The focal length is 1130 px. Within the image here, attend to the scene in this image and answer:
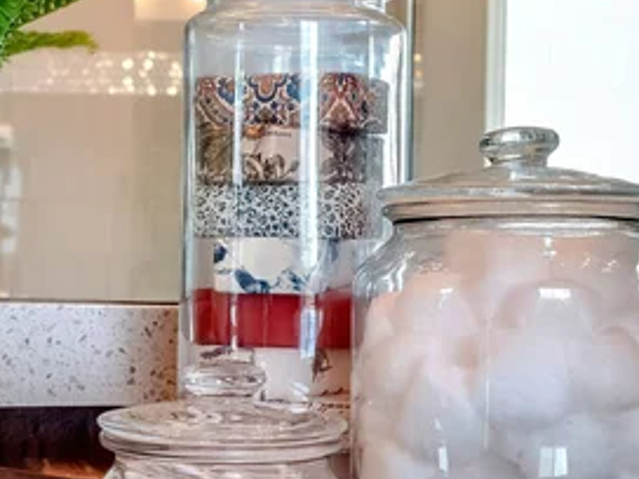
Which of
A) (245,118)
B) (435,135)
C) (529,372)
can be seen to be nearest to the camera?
(529,372)

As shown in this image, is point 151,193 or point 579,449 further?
point 151,193

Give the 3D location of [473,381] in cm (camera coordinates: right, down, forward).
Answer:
(7, 7, 55)

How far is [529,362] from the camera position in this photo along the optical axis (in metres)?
0.54

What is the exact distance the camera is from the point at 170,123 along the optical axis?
1.06 meters

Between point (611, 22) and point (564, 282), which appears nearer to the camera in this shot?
point (564, 282)

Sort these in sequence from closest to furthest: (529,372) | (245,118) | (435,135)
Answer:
(529,372) < (245,118) < (435,135)

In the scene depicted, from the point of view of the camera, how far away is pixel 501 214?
582 millimetres

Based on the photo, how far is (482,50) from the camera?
3.35 feet

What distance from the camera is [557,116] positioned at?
1.02 metres

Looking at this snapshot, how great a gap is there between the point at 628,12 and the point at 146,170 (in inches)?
18.0

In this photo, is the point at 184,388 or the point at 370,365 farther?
the point at 184,388

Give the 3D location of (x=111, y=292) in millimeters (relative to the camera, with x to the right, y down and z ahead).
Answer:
(-184, 47, 1008)

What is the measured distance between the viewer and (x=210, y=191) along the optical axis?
2.40 ft

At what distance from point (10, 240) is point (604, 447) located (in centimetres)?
67

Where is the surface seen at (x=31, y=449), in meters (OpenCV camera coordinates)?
(-0.18, 0.14, 0.73)

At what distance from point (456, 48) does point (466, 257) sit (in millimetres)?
472

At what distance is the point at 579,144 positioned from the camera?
1.01 meters

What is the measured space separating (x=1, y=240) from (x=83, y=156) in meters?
0.11

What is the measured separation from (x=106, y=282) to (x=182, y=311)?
0.26m

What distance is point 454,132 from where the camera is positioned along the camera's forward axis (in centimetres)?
101

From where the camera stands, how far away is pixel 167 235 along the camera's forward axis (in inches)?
40.3

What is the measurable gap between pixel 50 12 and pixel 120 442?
1.90 feet
